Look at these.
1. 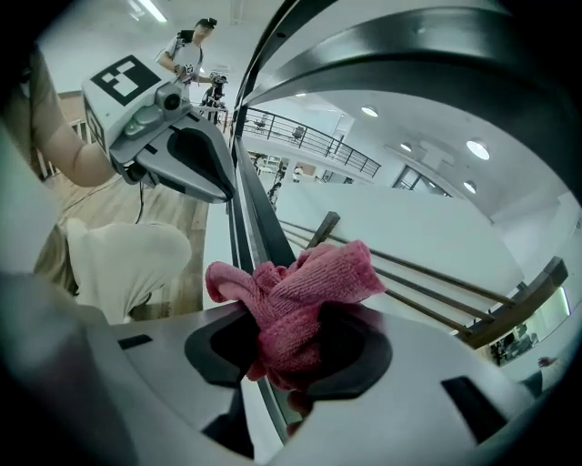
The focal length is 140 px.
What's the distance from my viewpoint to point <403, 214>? approximately 1.20 metres
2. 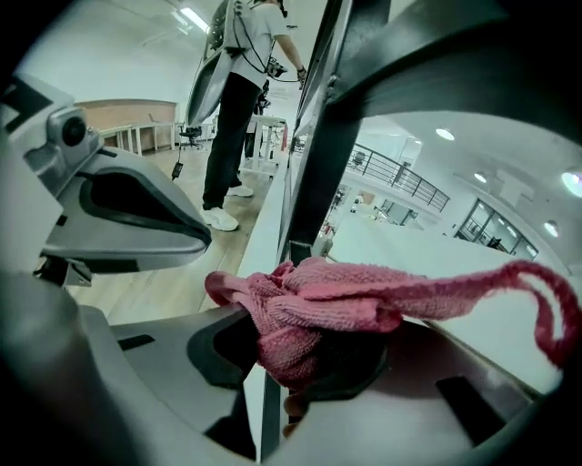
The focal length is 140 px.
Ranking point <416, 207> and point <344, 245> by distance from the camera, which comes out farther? point <416, 207>
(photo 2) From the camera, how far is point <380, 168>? approximately 4.18 metres
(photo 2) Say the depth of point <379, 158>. approximately 4.06 metres
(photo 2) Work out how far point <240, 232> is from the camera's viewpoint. approximately 0.86 metres
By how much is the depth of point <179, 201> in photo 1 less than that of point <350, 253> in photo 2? 1.56 metres
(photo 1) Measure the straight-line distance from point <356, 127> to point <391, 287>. approximately 6.42 metres
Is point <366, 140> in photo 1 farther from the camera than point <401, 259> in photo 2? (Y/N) Y
